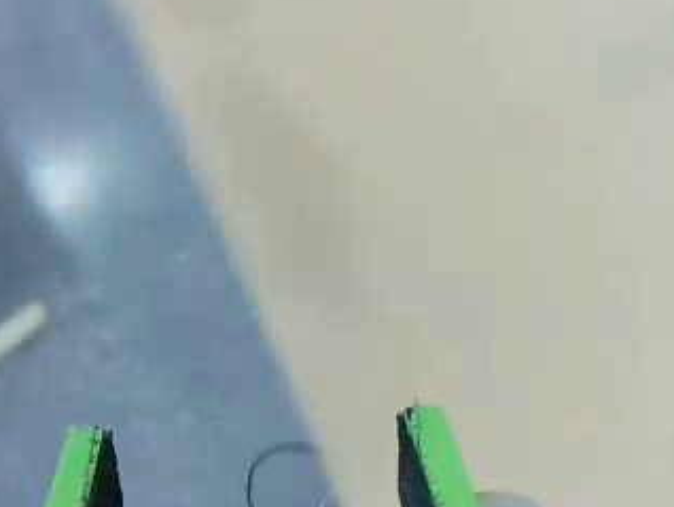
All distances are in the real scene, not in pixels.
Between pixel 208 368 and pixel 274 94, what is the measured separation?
3.643ft

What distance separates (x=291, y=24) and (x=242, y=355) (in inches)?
43.23

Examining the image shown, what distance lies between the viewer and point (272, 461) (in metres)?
1.410

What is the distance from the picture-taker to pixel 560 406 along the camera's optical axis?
0.328 m

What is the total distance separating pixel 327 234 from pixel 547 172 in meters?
0.091

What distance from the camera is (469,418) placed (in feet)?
1.092

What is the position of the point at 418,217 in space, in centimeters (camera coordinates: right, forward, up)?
(3.3, 30.3, 1.4)

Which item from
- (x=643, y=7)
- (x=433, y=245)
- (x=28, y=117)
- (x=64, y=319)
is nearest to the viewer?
(x=643, y=7)

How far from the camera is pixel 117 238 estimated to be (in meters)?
1.270

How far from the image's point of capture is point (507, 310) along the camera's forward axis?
0.314 metres

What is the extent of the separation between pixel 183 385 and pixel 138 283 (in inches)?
8.34

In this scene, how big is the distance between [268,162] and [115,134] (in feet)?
3.214

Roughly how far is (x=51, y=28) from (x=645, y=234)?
1.090 meters

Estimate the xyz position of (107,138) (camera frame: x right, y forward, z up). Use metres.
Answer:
(-0.376, 1.209, 0.191)

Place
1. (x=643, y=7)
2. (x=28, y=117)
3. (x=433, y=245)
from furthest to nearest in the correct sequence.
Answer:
1. (x=28, y=117)
2. (x=433, y=245)
3. (x=643, y=7)

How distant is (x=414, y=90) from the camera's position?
28.6cm

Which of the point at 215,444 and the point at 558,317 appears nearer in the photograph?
the point at 558,317

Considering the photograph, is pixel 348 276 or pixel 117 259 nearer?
pixel 348 276

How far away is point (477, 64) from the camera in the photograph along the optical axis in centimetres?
28.1

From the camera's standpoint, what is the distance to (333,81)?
28.7 cm

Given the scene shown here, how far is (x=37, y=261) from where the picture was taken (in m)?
1.297

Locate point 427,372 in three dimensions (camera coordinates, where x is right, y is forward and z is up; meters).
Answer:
(0.039, 0.325, -0.051)
